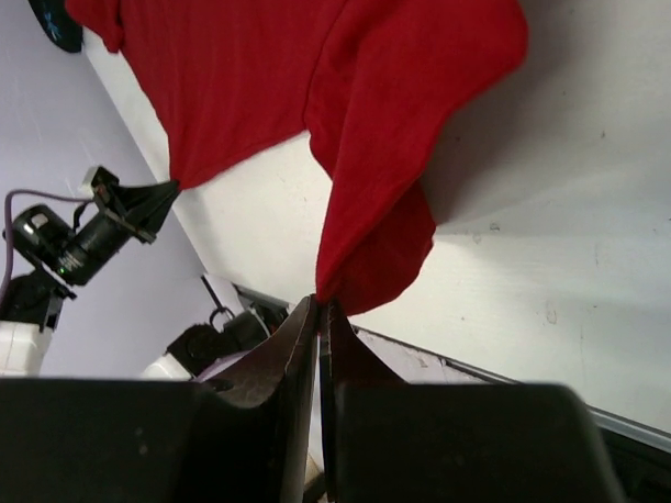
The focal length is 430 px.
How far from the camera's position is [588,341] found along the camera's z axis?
0.204 m

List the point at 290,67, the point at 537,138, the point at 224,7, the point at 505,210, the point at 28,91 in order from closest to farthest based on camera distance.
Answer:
1. the point at 537,138
2. the point at 505,210
3. the point at 290,67
4. the point at 224,7
5. the point at 28,91

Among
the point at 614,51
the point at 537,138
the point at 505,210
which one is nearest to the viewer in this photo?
the point at 614,51

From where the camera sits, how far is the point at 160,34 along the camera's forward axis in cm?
44.4

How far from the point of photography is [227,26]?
326 mm

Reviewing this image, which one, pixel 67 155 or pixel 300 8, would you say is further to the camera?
pixel 67 155

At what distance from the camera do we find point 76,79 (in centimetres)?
79.2

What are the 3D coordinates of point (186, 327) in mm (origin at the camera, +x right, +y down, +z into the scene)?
(-325, 166, 935)

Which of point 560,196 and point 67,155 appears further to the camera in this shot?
point 67,155

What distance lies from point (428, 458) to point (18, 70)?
0.965 metres

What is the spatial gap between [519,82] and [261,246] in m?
0.406

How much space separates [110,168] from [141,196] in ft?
0.961

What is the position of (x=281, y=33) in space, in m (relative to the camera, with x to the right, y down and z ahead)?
(-0.035, -0.140, 0.277)

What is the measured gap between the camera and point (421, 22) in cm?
17.0

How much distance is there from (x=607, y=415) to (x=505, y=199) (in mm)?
127

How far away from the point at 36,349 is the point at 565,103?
0.638 meters

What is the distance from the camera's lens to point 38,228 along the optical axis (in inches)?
22.97

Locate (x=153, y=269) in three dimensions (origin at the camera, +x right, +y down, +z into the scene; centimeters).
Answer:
(-37.9, 3.8, 89.4)

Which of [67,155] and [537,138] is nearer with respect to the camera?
[537,138]

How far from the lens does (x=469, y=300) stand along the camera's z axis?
26.2 centimetres

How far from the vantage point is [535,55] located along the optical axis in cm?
15.8

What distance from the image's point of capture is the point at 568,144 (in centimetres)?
16.5

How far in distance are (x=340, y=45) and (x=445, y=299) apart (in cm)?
16.5
